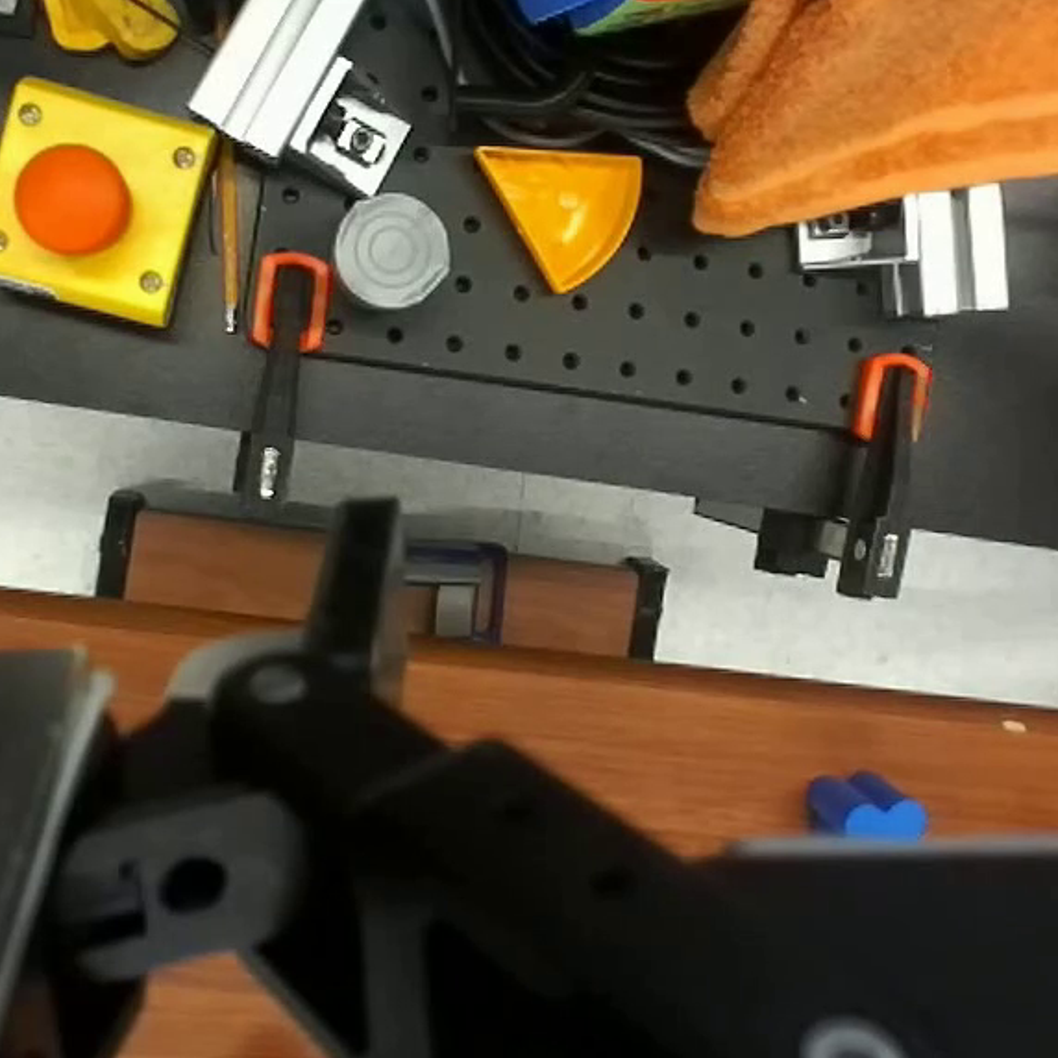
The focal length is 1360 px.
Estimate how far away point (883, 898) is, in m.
0.09
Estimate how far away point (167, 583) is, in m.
1.16
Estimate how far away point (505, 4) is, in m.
0.60
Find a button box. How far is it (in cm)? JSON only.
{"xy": [93, 211], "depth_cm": 54.8}
